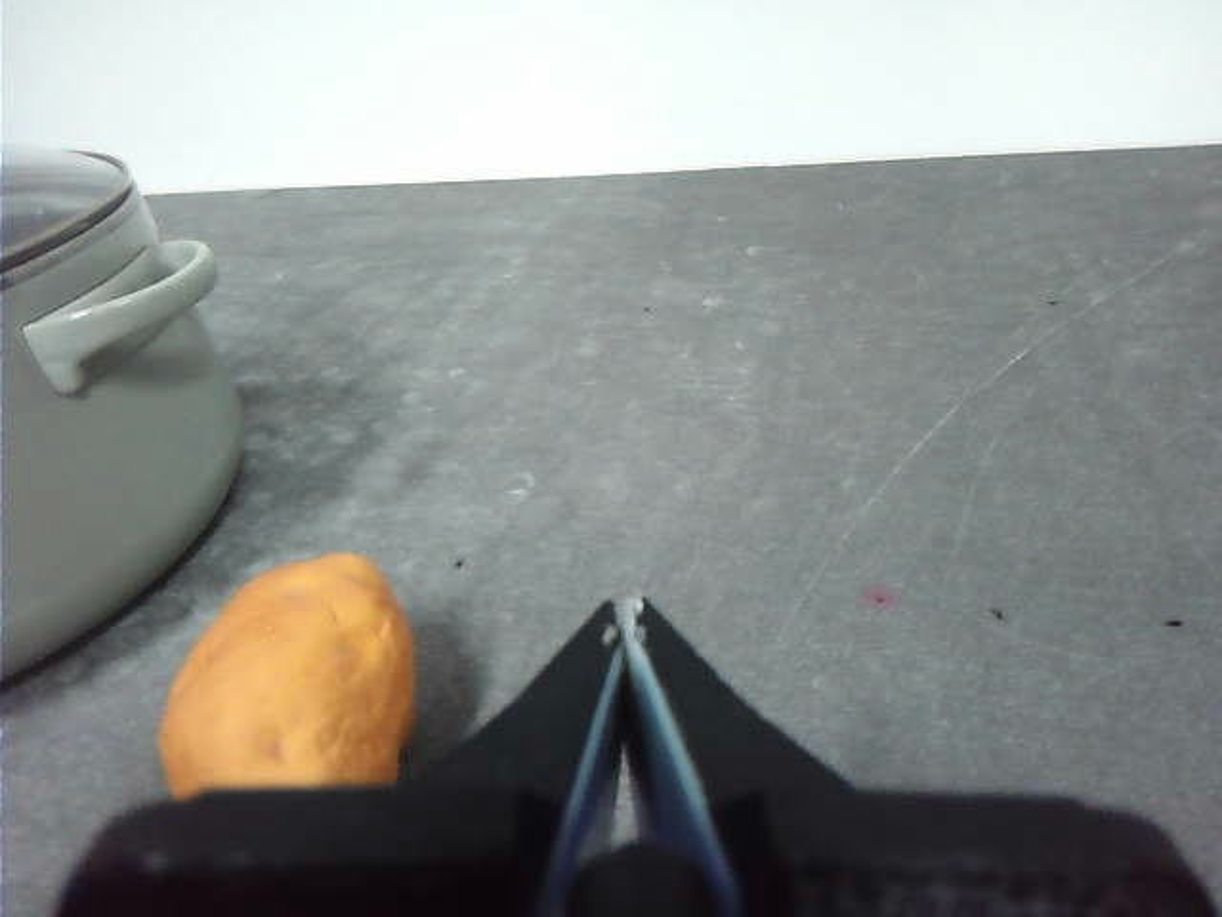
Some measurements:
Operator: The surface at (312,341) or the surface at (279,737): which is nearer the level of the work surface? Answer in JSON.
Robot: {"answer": "surface at (312,341)"}
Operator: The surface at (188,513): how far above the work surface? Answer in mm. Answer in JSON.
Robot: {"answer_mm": 31}
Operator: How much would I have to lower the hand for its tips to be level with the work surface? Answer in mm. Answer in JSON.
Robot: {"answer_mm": 120}
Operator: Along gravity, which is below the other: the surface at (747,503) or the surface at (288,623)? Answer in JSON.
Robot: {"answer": "surface at (747,503)"}
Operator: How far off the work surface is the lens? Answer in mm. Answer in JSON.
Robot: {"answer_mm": 216}
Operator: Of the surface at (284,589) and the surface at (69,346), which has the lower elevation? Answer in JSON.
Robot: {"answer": "surface at (284,589)"}
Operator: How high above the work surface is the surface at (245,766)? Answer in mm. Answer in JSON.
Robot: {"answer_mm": 46}
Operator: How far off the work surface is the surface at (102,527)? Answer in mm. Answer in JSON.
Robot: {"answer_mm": 50}
